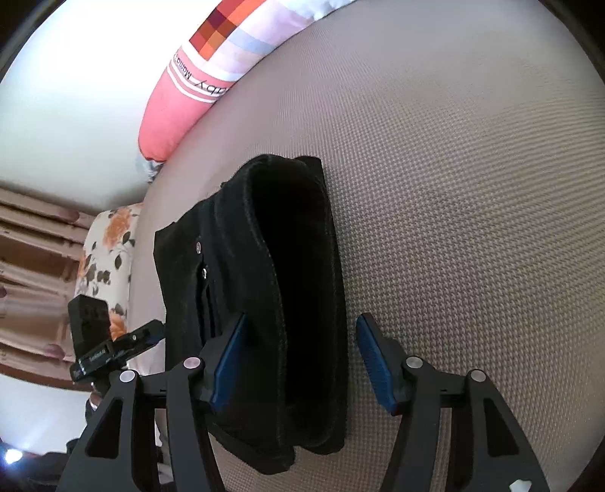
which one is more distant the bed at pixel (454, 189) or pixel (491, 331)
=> The bed at pixel (454, 189)
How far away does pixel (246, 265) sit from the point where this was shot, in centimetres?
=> About 11.1cm
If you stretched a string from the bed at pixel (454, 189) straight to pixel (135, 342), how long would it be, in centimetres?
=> About 32.7cm
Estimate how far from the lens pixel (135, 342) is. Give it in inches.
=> About 8.3in
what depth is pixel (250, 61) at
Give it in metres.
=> About 0.307m
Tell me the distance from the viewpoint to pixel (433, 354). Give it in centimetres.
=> About 9.4cm
